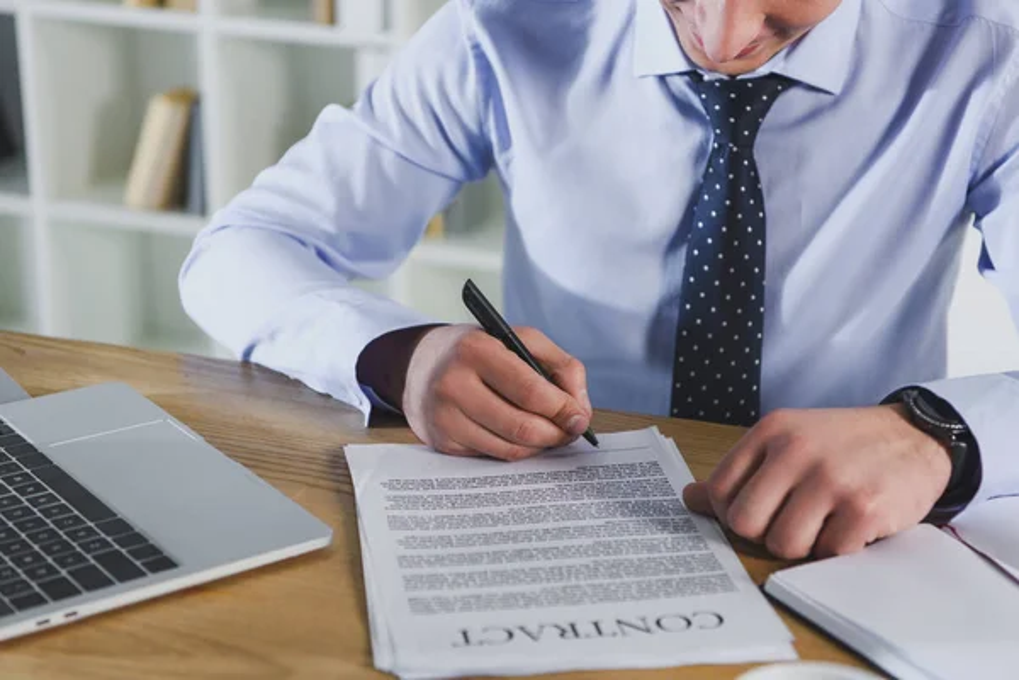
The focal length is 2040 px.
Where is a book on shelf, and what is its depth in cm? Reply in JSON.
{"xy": [162, 152], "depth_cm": 310.3}
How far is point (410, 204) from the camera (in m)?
1.914
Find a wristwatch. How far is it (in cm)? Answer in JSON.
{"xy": [951, 439], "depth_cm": 144.2}
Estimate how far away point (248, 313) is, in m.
1.703
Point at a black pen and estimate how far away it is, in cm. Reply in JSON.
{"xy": [505, 334], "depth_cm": 152.2}
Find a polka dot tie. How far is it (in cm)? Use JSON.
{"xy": [724, 262], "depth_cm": 172.6}
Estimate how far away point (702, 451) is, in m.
1.498
